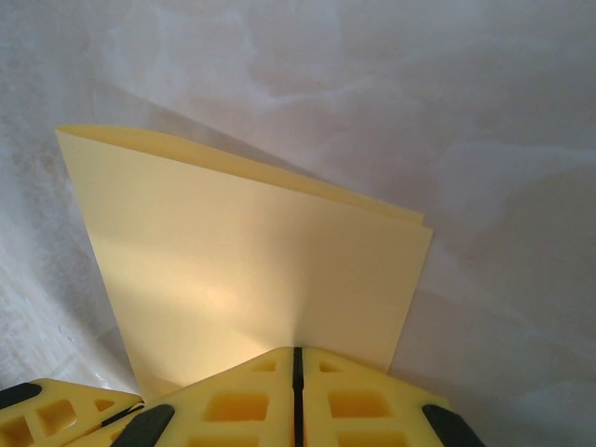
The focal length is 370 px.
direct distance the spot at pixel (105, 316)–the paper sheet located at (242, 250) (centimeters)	10
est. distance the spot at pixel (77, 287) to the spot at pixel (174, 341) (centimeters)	7
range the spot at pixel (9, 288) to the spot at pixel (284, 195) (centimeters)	24
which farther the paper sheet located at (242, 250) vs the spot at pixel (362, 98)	paper sheet located at (242, 250)
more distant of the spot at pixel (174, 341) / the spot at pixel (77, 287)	spot at pixel (77, 287)
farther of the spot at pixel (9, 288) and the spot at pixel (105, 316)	spot at pixel (9, 288)
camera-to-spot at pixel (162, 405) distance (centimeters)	6
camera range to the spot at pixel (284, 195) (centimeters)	7
